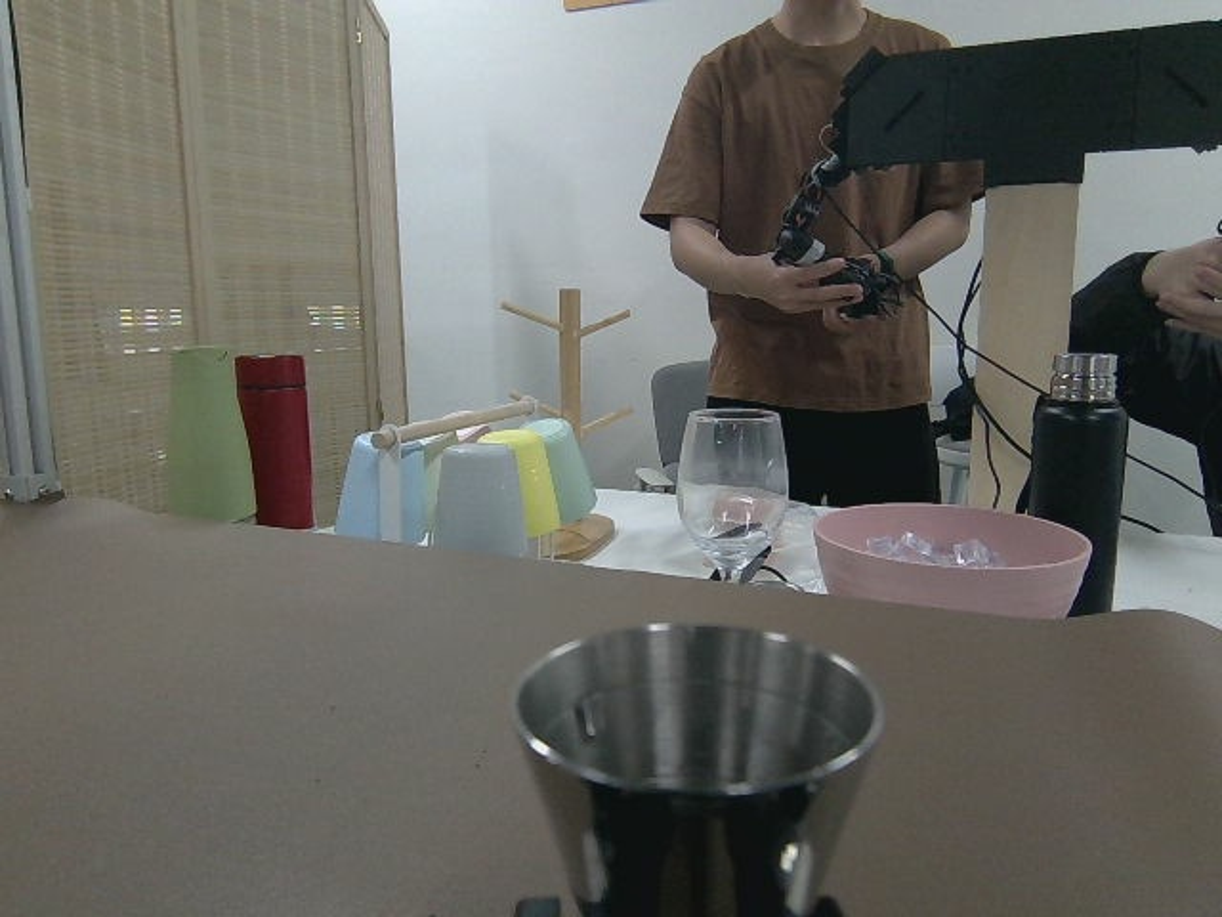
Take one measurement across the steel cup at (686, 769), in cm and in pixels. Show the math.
Actual size ~ 4.2 cm
Endpoints: (531, 769), (865, 769)
Apparent size = 865 - 531 = 334 px
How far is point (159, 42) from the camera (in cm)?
142.6
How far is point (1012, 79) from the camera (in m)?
0.95
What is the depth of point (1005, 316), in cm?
98.8
